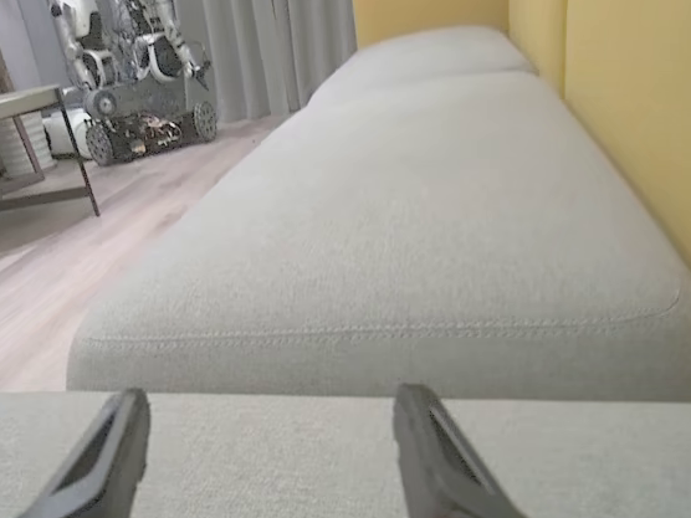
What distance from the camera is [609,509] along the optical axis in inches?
9.12

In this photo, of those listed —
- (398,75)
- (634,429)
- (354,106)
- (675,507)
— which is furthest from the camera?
(398,75)

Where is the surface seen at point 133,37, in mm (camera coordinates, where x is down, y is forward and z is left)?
(-1156, 3297, 1115)

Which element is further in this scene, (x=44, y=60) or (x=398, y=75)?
(x=44, y=60)

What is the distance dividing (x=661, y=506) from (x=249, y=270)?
0.400 meters

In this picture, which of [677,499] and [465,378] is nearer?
[677,499]

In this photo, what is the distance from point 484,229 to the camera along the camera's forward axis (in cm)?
56.2

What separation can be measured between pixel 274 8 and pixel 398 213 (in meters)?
3.275

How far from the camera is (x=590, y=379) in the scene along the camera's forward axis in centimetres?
45.3

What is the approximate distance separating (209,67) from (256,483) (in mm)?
3412

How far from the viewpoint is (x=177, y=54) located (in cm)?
328.2

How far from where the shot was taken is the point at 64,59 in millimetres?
3763

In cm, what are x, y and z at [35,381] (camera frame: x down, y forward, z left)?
(24.0, 113.8, 61.9)

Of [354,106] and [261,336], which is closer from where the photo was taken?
[261,336]

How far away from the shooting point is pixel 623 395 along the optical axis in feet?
1.481

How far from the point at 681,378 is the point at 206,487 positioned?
35.9 cm

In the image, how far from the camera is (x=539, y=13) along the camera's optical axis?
63.90 inches

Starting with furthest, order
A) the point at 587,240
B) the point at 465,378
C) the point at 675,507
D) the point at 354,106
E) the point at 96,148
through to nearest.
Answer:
the point at 96,148, the point at 354,106, the point at 587,240, the point at 465,378, the point at 675,507

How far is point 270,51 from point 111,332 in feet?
11.038

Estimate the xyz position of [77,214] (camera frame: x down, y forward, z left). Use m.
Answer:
(-0.182, 2.339, 1.046)

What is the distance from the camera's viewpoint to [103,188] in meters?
2.690

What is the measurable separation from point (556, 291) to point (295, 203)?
0.312m

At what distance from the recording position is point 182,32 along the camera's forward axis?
3309mm
